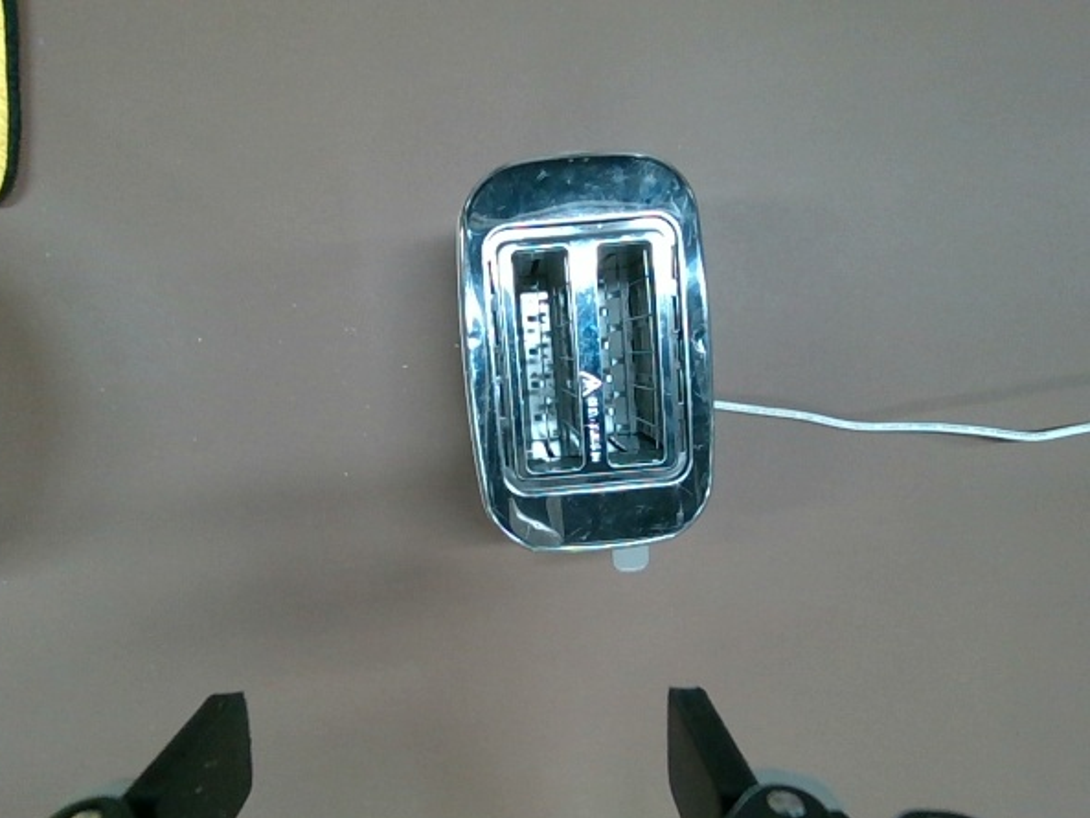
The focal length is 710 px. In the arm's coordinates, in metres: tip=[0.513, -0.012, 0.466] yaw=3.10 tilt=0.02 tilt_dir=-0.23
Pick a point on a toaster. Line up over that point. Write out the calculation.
Toaster: pixel (587, 359)
Spot straight below the gripper: (496, 485)
Error right in the image: about 0.059 m
Error up in the image: about 0.080 m
Image right, in the arm's axes = (cos(yaw), sin(yaw)) = (cos(3.10), sin(3.10)) = (-0.999, 0.042)
Image up, in the arm's axes = (-sin(yaw), cos(yaw)) = (-0.042, -0.999)
Move = error right * image right + error up * image up = 0.059 * (-0.999, 0.042) + 0.080 * (-0.042, -0.999) = (-0.062, -0.077) m
Goal = tip + move = (0.513, -0.012) + (-0.062, -0.077) = (0.451, -0.089) m
Distance to move = sqrt((-0.062)^2 + (-0.077)^2) = 0.099 m
Lined up to begin with (within 0.02 m)? 0.099 >= 0.02, so no
